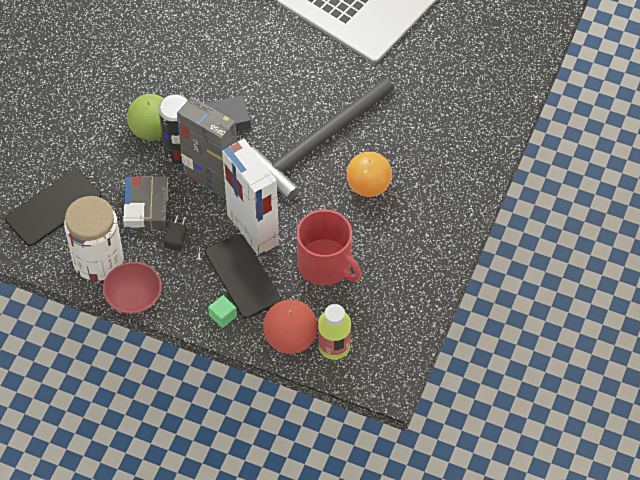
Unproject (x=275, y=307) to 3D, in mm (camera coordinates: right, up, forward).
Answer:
(-69, -104, 2747)

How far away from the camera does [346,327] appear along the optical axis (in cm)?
271.5

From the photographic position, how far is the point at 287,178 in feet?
9.597

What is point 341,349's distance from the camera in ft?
9.031

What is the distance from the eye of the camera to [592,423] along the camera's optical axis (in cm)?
350.8

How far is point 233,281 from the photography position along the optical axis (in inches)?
111.82

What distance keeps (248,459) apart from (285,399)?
148mm

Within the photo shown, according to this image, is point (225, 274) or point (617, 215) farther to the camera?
point (617, 215)

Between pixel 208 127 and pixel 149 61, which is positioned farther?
pixel 149 61

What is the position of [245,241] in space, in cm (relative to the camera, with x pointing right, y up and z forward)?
(-12.1, -0.2, 287.9)

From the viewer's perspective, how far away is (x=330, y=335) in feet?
8.901

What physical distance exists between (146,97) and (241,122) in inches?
6.47

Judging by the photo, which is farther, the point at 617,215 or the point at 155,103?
the point at 617,215

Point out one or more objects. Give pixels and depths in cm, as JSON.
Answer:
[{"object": "phone", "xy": [49, 207], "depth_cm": 291.3}]

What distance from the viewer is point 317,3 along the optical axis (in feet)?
10.264

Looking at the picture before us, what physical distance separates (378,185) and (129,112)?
0.436 m

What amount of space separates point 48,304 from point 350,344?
104.9cm

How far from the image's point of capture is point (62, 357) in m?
3.583
